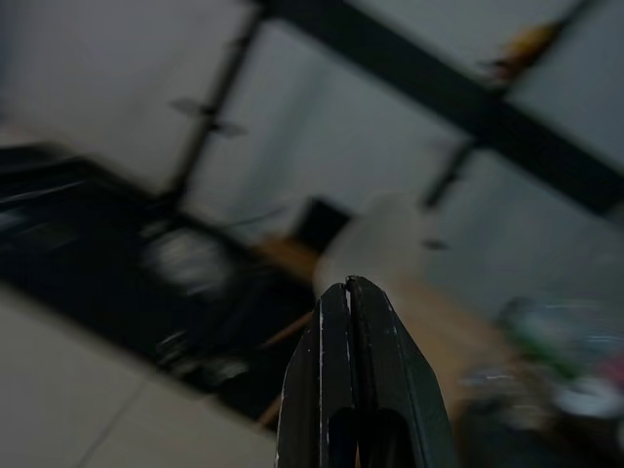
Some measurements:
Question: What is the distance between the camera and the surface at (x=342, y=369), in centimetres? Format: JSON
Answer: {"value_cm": 7.4}

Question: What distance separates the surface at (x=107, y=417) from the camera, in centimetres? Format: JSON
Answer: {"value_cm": 92.4}

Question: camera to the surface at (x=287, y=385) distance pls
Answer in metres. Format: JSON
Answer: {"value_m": 0.079}

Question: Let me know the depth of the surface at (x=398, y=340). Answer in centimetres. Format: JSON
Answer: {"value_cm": 8.2}

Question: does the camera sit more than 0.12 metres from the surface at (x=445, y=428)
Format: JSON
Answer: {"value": false}

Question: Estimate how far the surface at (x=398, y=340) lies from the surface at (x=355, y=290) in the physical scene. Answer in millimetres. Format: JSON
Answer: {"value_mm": 20}

